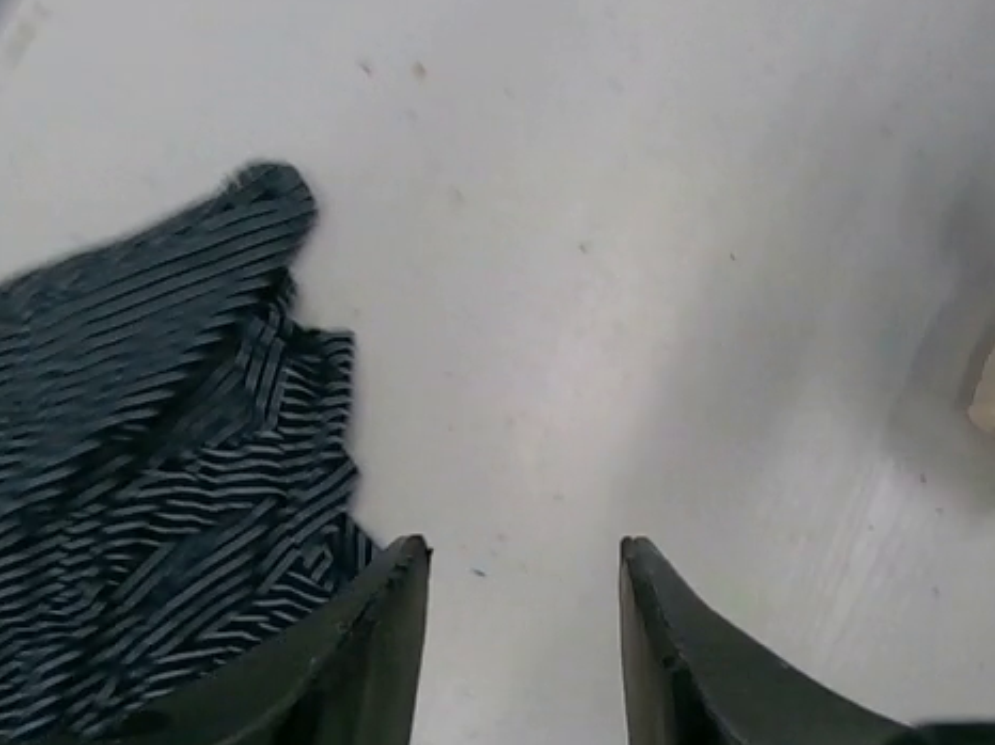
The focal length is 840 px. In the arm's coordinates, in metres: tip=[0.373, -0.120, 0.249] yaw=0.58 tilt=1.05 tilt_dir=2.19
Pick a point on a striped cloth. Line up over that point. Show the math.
Striped cloth: pixel (124, 511)
Spot straight below the gripper: (586, 573)
Gap right in the picture ≈ -0.206 m
Gap up in the picture ≈ 0.026 m
Picture right, in the arm's axes = (cos(yaw), sin(yaw)) = (cos(0.58), sin(0.58)) = (0.836, 0.548)
Picture up, in the arm's axes = (-sin(yaw), cos(yaw)) = (-0.548, 0.836)
Move = gap right × picture right + gap up × picture up = -0.206 × (0.836, 0.548) + 0.026 × (-0.548, 0.836) = (-0.186, -0.091) m
New position = tip + move = (0.373, -0.120) + (-0.186, -0.091) = (0.187, -0.211) m
Distance to move = √((-0.186)² + (-0.091)²) = 0.207 m
Lined up already (within 0.02 m)? 0.207 ≥ 0.02, so no
